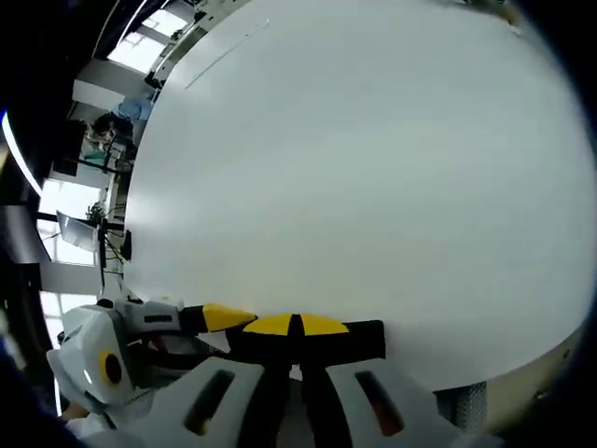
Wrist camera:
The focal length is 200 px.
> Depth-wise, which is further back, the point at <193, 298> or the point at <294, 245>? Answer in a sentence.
Of the point at <193, 298> and the point at <294, 245>, the more remote from the camera is the point at <193, 298>.
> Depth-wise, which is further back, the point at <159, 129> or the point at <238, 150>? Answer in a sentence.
Of the point at <159, 129> and the point at <238, 150>, the more remote from the camera is the point at <159, 129>.
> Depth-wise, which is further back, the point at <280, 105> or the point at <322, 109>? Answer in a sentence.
Of the point at <280, 105> and the point at <322, 109>, the more remote from the camera is the point at <280, 105>.
